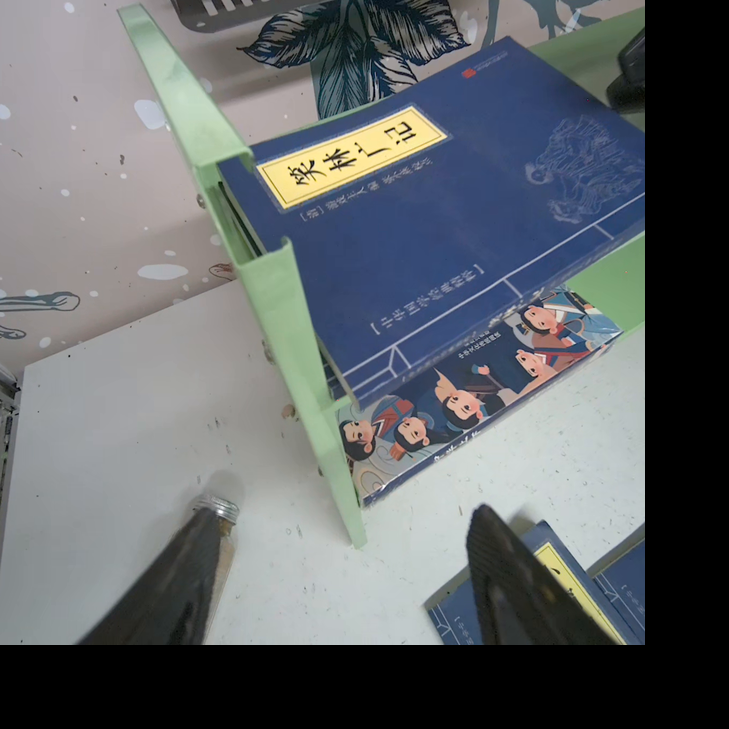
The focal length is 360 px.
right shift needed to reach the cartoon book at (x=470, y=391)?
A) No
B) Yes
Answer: B
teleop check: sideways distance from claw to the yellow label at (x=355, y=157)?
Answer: Right: 0.009 m.
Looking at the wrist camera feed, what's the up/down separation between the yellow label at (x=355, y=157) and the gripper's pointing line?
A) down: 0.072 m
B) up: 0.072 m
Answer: B
